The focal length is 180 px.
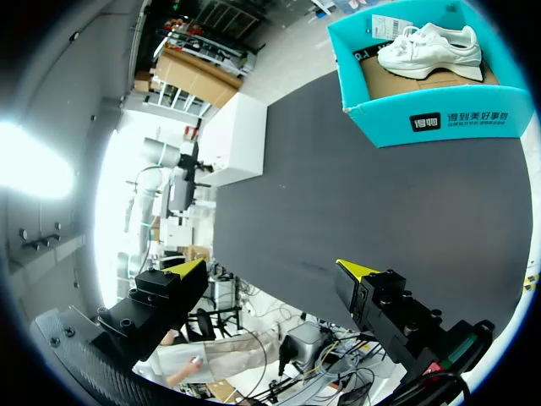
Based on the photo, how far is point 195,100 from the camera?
4255 mm

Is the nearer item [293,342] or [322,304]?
[322,304]

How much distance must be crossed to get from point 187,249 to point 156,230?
1.04 metres

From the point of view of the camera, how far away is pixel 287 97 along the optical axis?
0.58m

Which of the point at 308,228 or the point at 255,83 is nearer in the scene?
the point at 308,228

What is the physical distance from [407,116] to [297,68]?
2.12 meters

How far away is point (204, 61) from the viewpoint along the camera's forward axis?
7.935 feet

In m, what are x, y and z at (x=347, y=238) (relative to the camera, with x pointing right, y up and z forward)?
(0.168, -0.087, 0.360)

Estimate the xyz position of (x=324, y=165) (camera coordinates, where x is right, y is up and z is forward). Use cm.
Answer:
(13.5, 8.6, 43.6)

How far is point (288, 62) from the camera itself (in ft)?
6.23

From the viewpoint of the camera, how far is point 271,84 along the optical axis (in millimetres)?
2110

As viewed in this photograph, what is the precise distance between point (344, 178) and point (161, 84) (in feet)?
15.51

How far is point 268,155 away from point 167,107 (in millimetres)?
4985

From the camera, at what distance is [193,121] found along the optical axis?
4540 millimetres

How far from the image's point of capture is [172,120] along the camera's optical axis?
4.09 meters

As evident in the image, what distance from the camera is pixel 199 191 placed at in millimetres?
1865

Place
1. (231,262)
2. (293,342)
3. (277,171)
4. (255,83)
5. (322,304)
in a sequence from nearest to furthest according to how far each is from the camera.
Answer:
(322,304)
(277,171)
(231,262)
(293,342)
(255,83)

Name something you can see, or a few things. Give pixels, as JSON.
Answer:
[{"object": "white shoe", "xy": [432, 55]}, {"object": "teal box", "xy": [456, 128]}]
